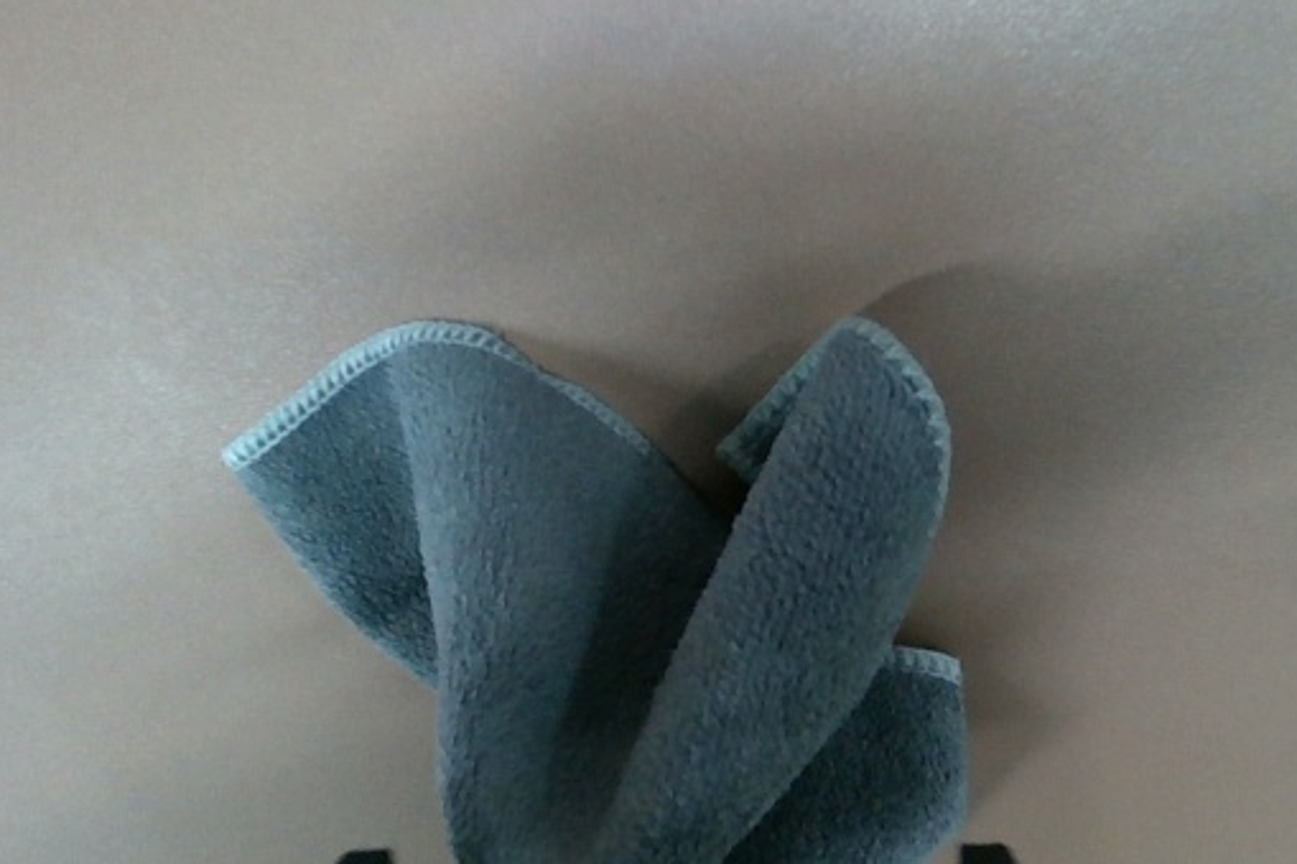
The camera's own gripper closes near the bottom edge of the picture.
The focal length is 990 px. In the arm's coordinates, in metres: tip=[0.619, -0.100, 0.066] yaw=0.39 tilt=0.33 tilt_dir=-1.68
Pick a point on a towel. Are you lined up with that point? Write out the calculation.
Towel: at (663, 727)
Going straight down, the gripper lands at: (680, 860)
Error right in the image ≈ -0.003 m
Error up in the image ≈ 0.023 m
Image right, in the arm's axes = (cos(yaw), sin(yaw)) = (cos(0.39), sin(0.39)) = (0.925, 0.380)
Image up, in the arm's axes = (-sin(yaw), cos(yaw)) = (-0.380, 0.925)
Move = error right × image right + error up × image up = -0.003 × (0.925, 0.380) + 0.023 × (-0.380, 0.925) = (-0.012, 0.020) m
Target = tip + move = (0.619, -0.100) + (-0.012, 0.020) = (0.607, -0.080) m
Length of the move = √((-0.012)² + 0.020²) = 0.023 m
Lined up (within 0.02 m)? 0.023 ≥ 0.02, so no
